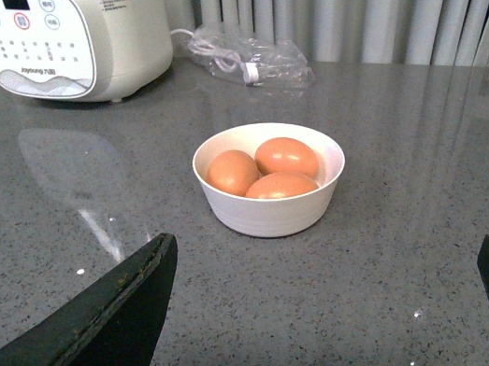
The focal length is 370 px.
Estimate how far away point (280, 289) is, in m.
0.240
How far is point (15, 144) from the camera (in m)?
0.405
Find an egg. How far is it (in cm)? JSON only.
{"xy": [279, 153], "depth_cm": 31.6}
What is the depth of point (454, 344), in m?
0.208
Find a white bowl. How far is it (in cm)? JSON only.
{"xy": [281, 218], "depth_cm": 25.8}
